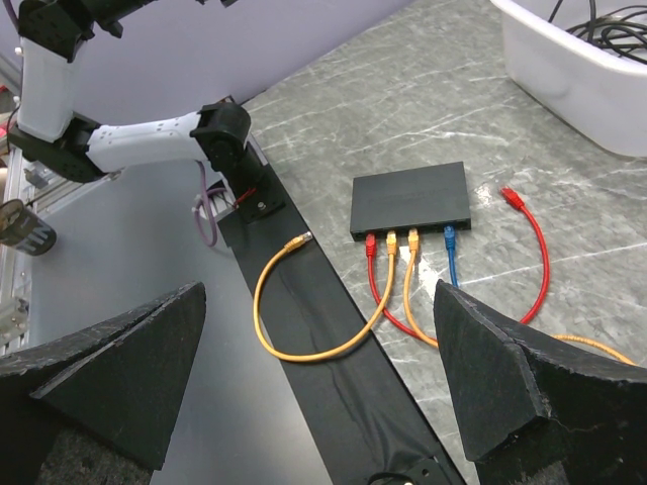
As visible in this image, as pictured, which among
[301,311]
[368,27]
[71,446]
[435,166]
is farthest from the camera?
[368,27]

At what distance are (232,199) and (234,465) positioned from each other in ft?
1.343

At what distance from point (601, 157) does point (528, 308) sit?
9.48 inches

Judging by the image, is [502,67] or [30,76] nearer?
[30,76]

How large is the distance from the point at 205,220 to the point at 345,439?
427 millimetres

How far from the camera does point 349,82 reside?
2.561 feet

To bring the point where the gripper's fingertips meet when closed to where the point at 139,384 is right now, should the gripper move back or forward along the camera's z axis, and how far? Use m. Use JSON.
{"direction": "back", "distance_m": 0.050}

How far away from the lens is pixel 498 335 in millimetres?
91

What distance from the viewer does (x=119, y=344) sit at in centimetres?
9.0

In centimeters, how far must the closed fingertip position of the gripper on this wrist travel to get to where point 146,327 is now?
6.4

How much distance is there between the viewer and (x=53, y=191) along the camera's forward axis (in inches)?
35.86

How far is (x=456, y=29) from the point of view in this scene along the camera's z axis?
0.766 m

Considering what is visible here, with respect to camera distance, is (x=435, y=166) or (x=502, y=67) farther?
(x=502, y=67)

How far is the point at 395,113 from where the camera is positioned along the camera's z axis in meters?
0.686

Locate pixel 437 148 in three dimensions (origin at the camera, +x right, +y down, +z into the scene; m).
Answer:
(0.164, -0.143, 0.614)

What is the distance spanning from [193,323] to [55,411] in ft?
0.220

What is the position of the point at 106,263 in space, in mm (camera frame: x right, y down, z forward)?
(-403, 41, 709)

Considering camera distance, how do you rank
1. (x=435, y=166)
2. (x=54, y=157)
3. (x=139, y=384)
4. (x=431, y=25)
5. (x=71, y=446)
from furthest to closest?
1. (x=431, y=25)
2. (x=54, y=157)
3. (x=435, y=166)
4. (x=139, y=384)
5. (x=71, y=446)

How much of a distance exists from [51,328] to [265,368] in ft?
1.389

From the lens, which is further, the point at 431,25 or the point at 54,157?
the point at 431,25

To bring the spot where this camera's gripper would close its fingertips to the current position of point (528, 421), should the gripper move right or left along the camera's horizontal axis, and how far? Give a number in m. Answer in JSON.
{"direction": "right", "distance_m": 0.043}

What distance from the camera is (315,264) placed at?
1.841 ft

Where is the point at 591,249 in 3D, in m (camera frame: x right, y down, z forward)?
(0.301, 0.010, 0.454)

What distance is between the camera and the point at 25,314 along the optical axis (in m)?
0.694

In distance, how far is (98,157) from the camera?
0.635 m

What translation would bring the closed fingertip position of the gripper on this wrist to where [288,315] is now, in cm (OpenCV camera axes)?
(-5.1, 8.2, 37.8)

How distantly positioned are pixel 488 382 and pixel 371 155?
1.913ft
